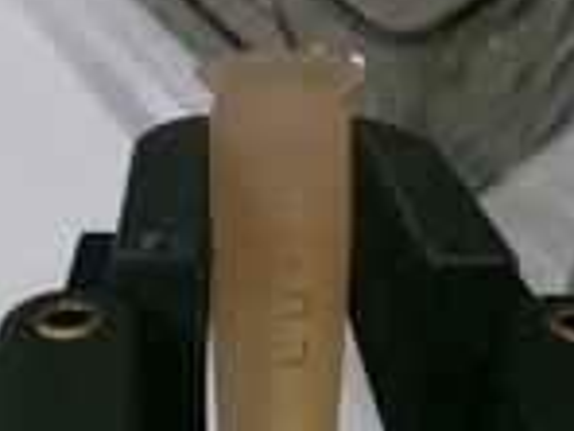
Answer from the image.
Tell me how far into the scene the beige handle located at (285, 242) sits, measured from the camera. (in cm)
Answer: 9.0
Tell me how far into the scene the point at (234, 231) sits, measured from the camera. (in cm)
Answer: 9.0
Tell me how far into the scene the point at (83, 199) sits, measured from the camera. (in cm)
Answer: 22.8
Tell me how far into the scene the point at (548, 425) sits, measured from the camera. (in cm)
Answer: 6.5
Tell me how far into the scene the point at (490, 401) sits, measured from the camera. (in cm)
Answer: 7.8
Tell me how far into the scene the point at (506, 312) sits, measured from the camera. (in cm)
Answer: 7.6
